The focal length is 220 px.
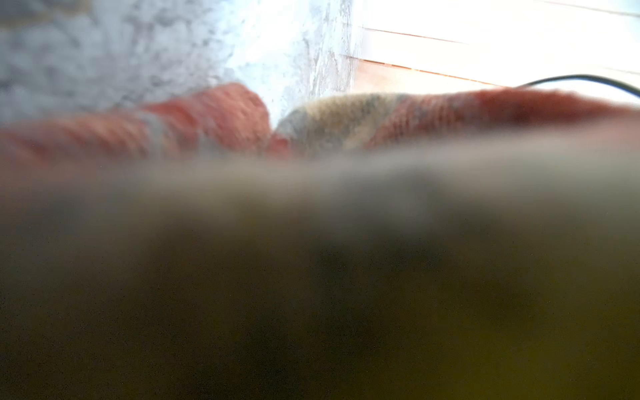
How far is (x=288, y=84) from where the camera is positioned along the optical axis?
11.6 centimetres

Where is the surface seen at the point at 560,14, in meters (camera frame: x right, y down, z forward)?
(0.395, -0.285, 0.359)

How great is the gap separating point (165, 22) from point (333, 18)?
14.8 centimetres

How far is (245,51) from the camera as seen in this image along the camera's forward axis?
7.3 centimetres

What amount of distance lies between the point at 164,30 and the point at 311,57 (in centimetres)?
10.5

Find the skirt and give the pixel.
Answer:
[399,114]

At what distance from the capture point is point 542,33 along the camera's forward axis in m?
0.376

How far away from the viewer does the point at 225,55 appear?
66 millimetres

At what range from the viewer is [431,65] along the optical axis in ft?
1.442

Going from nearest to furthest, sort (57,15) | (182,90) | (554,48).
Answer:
(57,15), (182,90), (554,48)

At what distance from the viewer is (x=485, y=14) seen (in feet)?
1.242

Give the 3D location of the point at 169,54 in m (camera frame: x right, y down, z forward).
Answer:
(-0.033, -0.032, 0.051)

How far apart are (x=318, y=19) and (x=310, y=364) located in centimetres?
15.6

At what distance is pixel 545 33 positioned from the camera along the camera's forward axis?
37.5 cm

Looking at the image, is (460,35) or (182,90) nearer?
(182,90)

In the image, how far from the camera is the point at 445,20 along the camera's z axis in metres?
0.394

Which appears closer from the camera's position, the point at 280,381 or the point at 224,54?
the point at 280,381

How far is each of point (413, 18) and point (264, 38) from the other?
455 mm
